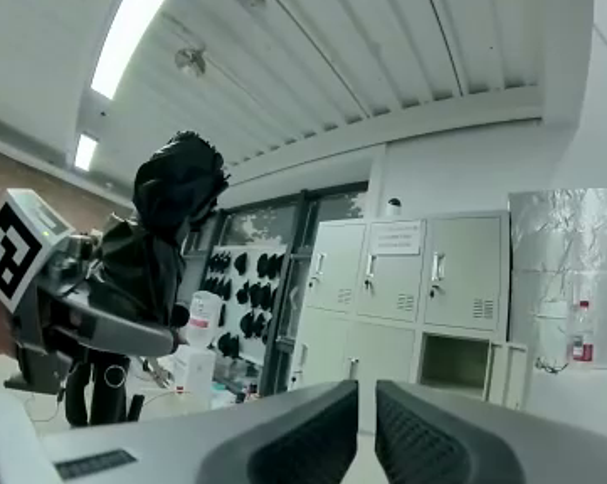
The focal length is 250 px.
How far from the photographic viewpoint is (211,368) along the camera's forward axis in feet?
7.50

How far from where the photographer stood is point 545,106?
0.95m

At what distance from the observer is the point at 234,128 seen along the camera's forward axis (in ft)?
8.12

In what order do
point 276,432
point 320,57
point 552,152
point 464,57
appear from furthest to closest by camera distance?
point 320,57, point 464,57, point 552,152, point 276,432

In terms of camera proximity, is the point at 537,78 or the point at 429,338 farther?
the point at 537,78

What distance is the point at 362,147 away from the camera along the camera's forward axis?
196.6cm

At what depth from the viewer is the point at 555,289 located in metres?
0.59

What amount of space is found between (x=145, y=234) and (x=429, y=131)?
1.86 metres

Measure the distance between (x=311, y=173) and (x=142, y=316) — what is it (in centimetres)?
236.3

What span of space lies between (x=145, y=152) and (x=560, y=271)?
4.14 m

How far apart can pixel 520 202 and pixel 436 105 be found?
113.4 cm

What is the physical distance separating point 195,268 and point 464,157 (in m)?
3.89

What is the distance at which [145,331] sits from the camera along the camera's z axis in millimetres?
177

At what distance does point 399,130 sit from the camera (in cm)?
170.5

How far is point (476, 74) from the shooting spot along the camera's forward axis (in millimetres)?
1226

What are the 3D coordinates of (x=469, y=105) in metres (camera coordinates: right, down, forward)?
(1.066, -0.949, 1.351)

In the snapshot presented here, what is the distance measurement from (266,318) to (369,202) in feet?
5.28

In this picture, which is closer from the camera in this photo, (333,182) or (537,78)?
(537,78)

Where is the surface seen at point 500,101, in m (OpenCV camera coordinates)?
(1.211, -0.942, 1.208)

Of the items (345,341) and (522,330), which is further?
(345,341)

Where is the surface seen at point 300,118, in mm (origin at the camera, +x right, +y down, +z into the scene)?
(-58, -1085, 2150)

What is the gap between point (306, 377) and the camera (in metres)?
1.10

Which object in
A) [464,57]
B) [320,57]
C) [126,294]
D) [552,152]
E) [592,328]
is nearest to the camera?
[126,294]
